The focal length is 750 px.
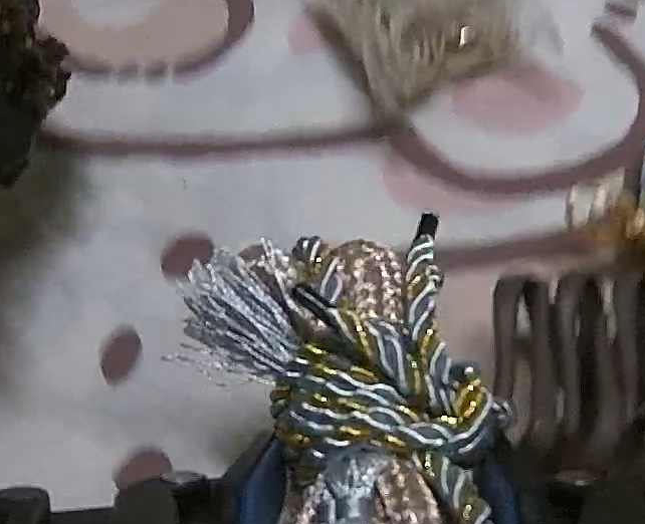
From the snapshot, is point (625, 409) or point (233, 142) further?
point (233, 142)

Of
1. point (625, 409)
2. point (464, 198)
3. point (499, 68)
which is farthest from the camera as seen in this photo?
point (499, 68)

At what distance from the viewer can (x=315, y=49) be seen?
0.309 metres

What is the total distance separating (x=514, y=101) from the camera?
0.905ft

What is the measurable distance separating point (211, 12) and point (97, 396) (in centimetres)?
18.8

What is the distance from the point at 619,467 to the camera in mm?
168

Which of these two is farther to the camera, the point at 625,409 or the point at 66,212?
the point at 66,212

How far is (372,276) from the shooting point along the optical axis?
0.448ft

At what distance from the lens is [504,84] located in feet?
0.922

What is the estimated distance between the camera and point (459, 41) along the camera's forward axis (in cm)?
26.9

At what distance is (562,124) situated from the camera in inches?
10.52

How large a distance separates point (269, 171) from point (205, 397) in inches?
3.53

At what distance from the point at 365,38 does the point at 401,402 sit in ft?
0.597

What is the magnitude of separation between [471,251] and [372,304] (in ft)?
0.391

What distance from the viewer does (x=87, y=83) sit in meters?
0.326

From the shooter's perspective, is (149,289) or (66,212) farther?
(66,212)

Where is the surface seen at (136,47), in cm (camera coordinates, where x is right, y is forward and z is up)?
(-8.8, 33.3, 10.0)

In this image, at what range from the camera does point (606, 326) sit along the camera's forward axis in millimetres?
185

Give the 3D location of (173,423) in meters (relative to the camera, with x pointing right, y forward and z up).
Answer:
(-0.049, 0.235, -0.052)

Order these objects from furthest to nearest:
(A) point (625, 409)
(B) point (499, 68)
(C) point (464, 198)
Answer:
(B) point (499, 68) → (C) point (464, 198) → (A) point (625, 409)

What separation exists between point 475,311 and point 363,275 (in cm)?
10.6

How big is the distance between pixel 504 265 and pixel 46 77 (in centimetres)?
16.2

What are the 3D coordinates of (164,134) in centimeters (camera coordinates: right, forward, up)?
(-6.5, 30.0, 5.2)
